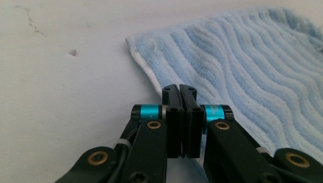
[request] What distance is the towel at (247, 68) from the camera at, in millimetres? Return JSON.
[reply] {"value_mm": 159}
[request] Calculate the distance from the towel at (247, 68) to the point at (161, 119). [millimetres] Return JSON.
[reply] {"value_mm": 120}
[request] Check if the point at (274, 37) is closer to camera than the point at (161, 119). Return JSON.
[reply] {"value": false}
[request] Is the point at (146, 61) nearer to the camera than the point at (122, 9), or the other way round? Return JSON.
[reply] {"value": "point at (146, 61)"}
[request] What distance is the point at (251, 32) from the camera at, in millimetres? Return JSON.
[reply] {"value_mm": 190}
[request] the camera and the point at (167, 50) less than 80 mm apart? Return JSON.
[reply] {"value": false}
